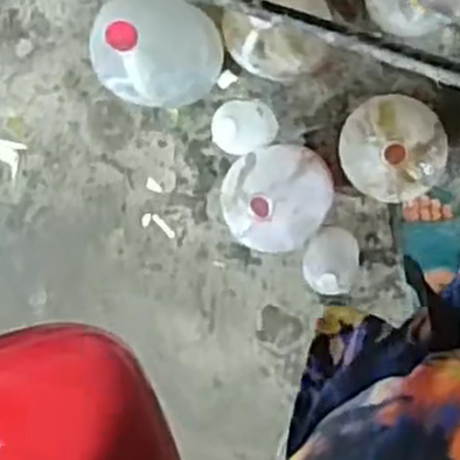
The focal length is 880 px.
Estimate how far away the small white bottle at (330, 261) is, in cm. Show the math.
Endpoints: (330, 226), (330, 297)
Actual size ≈ 10.7 cm
Size in pixels = 297 - 226 = 71 px
Depth = focal length × actual size / size in pixels = 880 × 10.7 / 71 = 132.6 cm
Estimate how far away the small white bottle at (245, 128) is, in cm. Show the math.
Endpoints: (210, 128), (279, 128)
Actual size ≈ 10.6 cm
Size in pixels = 279 - 210 = 69 px
Depth = focal length × actual size / size in pixels = 880 × 10.6 / 69 = 135.2 cm
